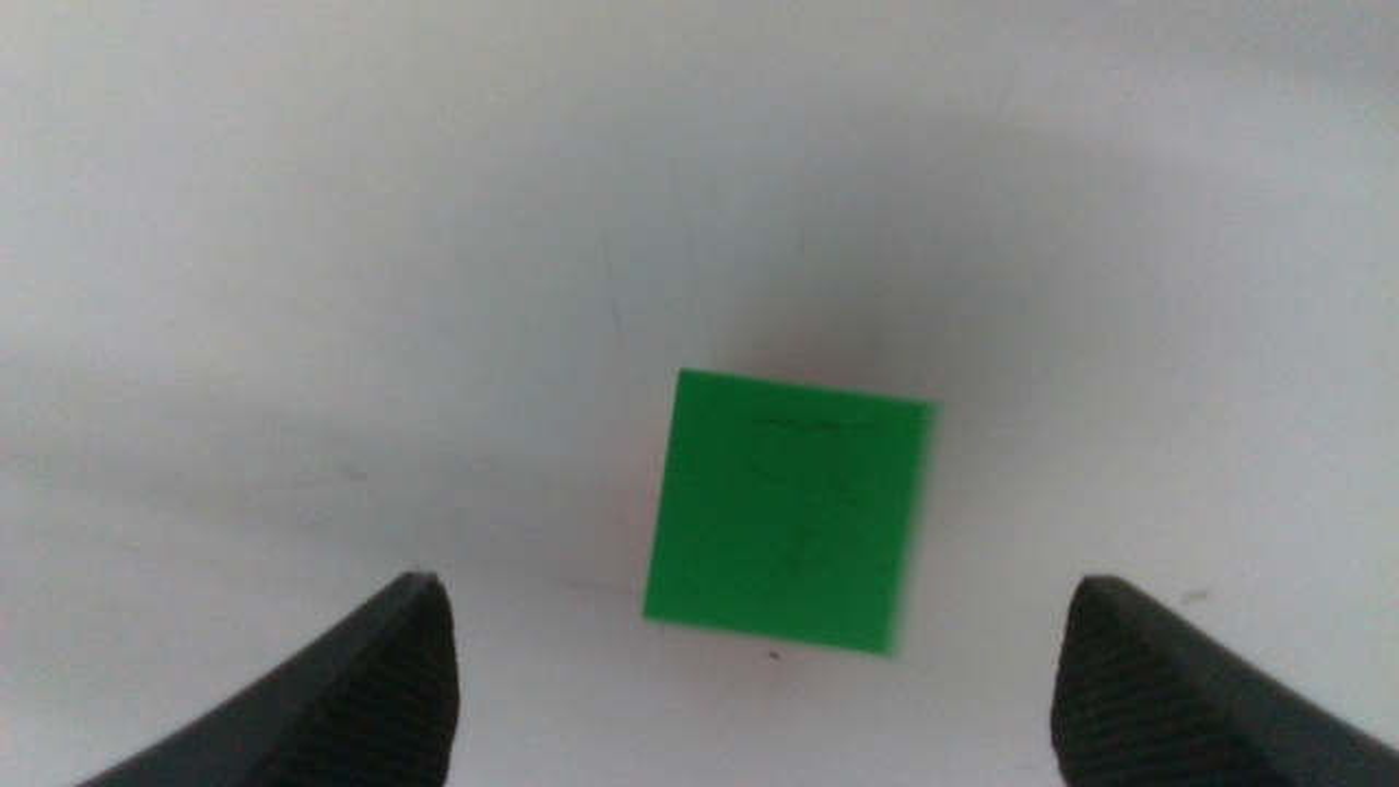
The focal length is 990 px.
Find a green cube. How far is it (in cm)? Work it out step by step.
Position in the image: (788, 508)
Opposite edges: (769, 637), (806, 388)
Size in pixels = √((806 − 769)² + (637 − 388)²) = 252 px
Real size ≈ 4.9 cm
Distance = focal length × real size / size in pixels = 990 × 4.9 / 252 = 19.2 cm
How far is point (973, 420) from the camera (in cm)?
28.7
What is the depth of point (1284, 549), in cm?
28.4
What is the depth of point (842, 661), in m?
0.283
